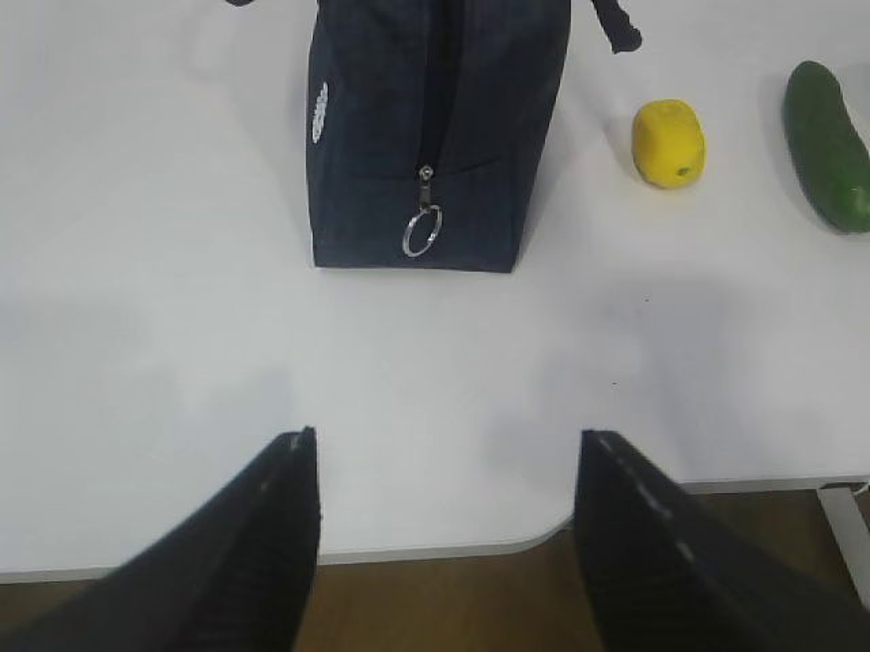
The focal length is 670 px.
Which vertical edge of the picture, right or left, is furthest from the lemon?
Left

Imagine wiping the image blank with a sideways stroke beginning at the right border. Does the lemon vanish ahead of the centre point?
Yes

